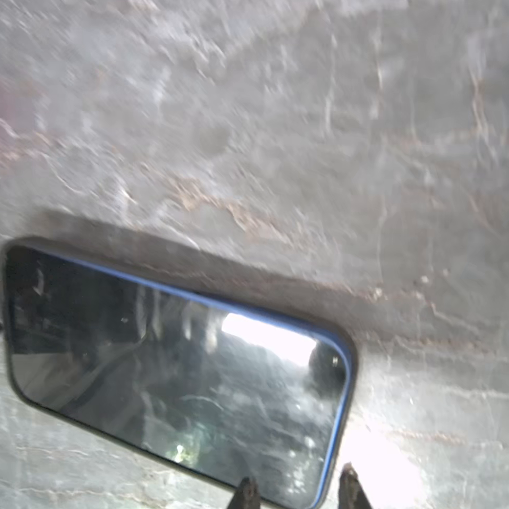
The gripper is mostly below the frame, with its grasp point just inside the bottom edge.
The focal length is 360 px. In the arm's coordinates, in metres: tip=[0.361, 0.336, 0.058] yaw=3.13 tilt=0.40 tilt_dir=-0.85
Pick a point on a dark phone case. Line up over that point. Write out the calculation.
Dark phone case: at (327, 331)
Where the gripper would land: (320, 423)
Offset right in the image ≈ 0.003 m
Offset up in the image ≈ 0.033 m
Image right, in the arm's axes = (cos(yaw), sin(yaw)) = (cos(3.13), sin(3.13)) = (-1.000, 0.012)
Image up, in the arm's axes = (-sin(yaw), cos(yaw)) = (-0.012, -1.000)
Move = offset right × image right + offset up × image up = 0.003 × (-1.000, 0.012) + 0.033 × (-0.012, -1.000) = (-0.003, -0.033) m
Target = tip + move = (0.361, 0.336) + (-0.003, -0.033) = (0.358, 0.303) m
Length of the move = √((-0.003)² + (-0.033)²) = 0.033 m
Already lined up (within 0.02 m)? 0.033 ≥ 0.02, so no
